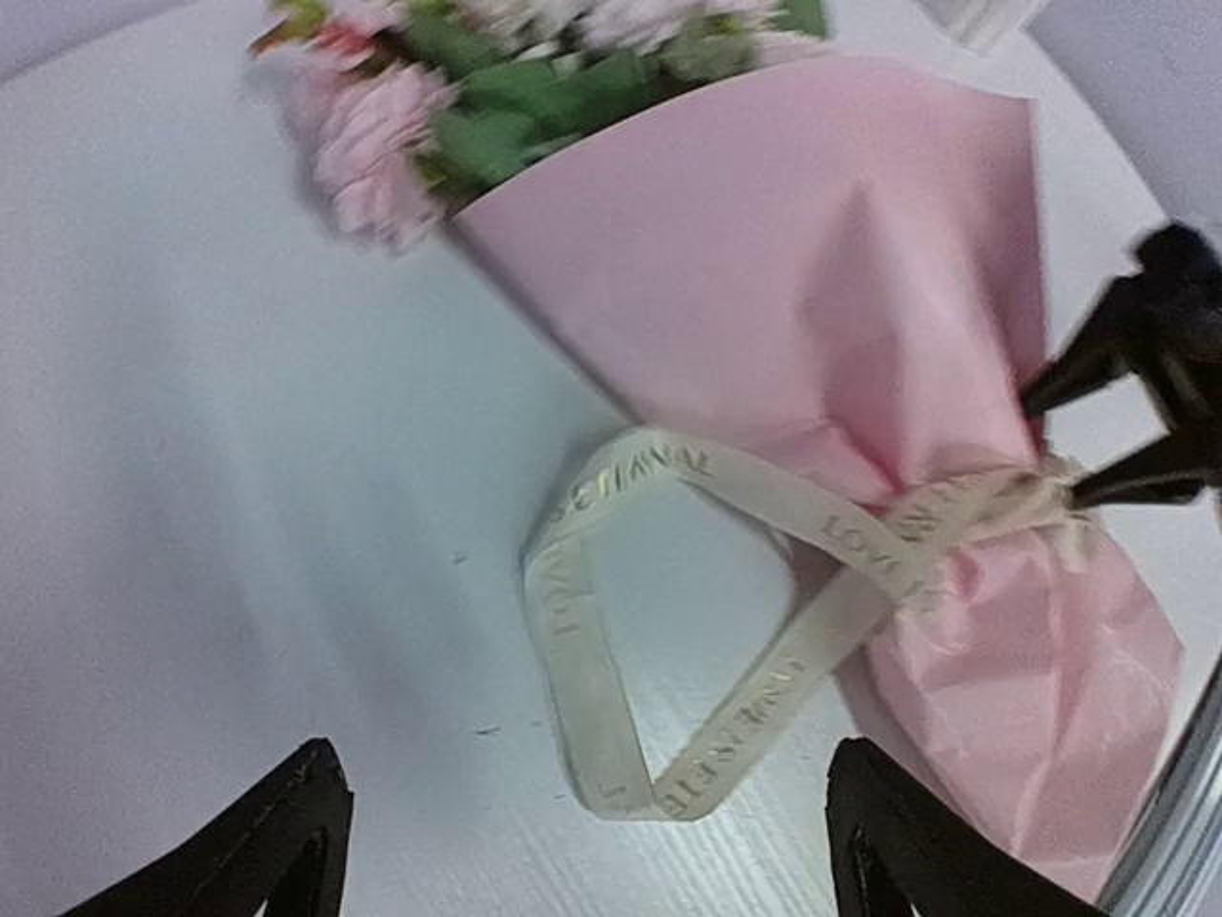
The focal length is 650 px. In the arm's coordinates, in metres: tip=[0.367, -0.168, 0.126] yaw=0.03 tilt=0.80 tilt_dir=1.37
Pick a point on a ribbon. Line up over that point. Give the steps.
Ribbon: pixel (892, 553)
Where the gripper would land: (508, 720)
Offset right in the image ≈ 0.130 m
Offset up in the image ≈ 0.054 m
Image right, in the arm's axes = (cos(yaw), sin(yaw)) = (cos(0.03), sin(0.03)) = (1.000, 0.030)
Image up, in the arm's axes = (-sin(yaw), cos(yaw)) = (-0.030, 1.000)
Move = offset right * image right + offset up * image up = 0.130 * (1.000, 0.030) + 0.054 * (-0.030, 1.000) = (0.128, 0.058) m
New position = tip + move = (0.367, -0.168) + (0.128, 0.058) = (0.495, -0.110) m
Length of the move = sqrt(0.128^2 + 0.058^2) = 0.141 m
Lined up already (within 0.02 m)? 0.141 >= 0.02, so no
